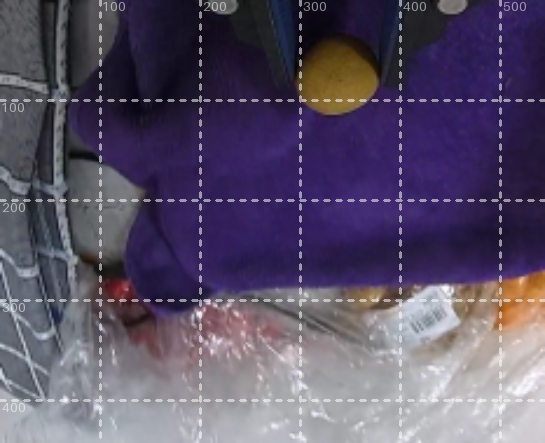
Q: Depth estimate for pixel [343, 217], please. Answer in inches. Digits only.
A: 7.2
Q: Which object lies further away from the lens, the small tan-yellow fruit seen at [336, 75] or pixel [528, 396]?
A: pixel [528, 396]
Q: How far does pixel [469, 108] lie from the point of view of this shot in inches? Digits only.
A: 5.5
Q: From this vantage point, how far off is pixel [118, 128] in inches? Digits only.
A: 4.3
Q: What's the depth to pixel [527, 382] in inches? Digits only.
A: 9.4
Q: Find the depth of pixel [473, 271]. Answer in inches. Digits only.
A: 7.1
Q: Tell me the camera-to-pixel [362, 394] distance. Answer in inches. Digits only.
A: 8.7
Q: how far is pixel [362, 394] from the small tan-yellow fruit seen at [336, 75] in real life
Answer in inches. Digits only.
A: 7.8
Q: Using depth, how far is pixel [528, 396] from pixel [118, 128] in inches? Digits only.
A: 13.3
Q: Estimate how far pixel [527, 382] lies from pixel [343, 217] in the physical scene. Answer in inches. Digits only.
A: 9.0
